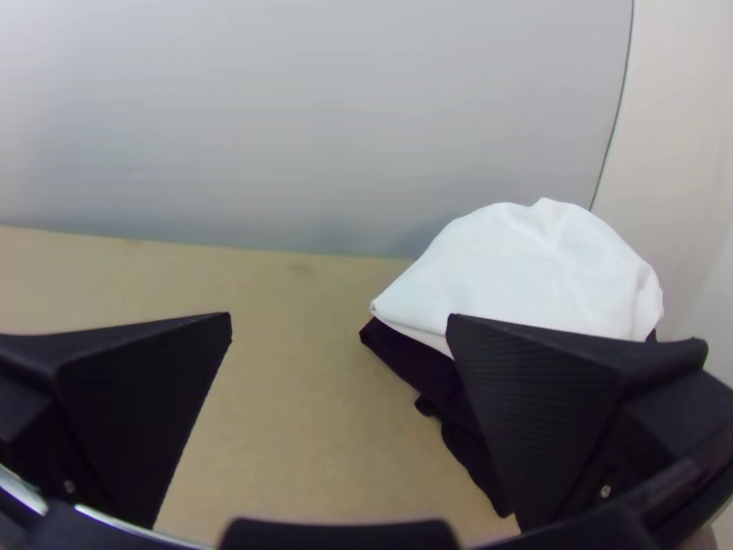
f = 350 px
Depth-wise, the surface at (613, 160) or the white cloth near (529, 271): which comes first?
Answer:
the white cloth near (529, 271)
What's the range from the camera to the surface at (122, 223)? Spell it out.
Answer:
fifty-four centimetres
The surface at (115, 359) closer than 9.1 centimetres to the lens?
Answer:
yes
